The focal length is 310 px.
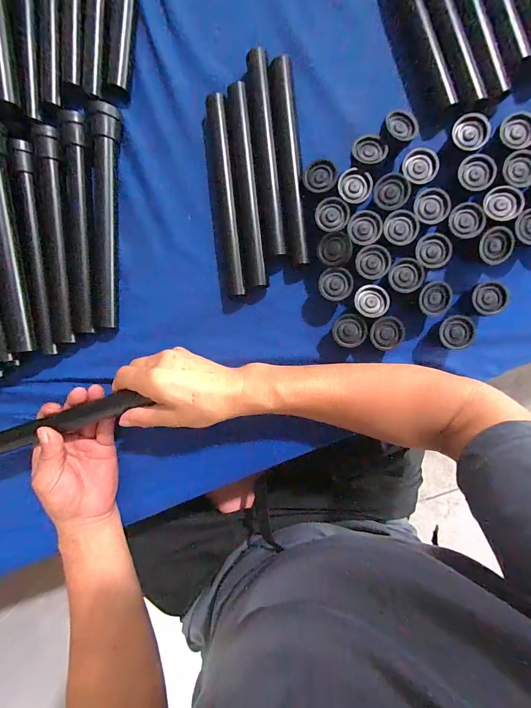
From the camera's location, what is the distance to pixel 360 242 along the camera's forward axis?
319 millimetres

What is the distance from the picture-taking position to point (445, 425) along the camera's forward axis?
27.5 cm

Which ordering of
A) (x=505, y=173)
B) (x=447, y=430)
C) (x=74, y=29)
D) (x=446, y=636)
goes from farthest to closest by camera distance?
1. (x=74, y=29)
2. (x=505, y=173)
3. (x=447, y=430)
4. (x=446, y=636)

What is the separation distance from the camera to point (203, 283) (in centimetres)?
36.9

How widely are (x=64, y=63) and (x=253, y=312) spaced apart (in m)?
0.357

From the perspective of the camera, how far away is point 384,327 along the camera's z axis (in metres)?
0.323

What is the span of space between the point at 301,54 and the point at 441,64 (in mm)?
148

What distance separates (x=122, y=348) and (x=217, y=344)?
12.0cm

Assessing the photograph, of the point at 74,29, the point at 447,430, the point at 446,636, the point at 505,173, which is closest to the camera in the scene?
the point at 446,636

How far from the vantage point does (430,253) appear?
31.5cm

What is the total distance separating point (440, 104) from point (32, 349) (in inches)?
20.64

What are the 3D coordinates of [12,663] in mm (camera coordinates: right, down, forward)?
(-621, 761, 752)

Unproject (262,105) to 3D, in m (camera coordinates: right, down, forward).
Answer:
(-0.003, -0.271, 0.334)

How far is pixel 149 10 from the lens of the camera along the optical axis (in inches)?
13.99

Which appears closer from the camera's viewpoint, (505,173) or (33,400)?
(505,173)

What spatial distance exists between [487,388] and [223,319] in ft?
0.895

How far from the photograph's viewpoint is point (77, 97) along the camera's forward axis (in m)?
0.350

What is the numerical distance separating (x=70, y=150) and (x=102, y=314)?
0.188 m

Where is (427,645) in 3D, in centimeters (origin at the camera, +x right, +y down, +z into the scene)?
(9.5, 17.1, 18.0)

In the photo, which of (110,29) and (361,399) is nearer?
(361,399)

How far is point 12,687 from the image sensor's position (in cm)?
72.2

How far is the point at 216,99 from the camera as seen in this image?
0.339 metres
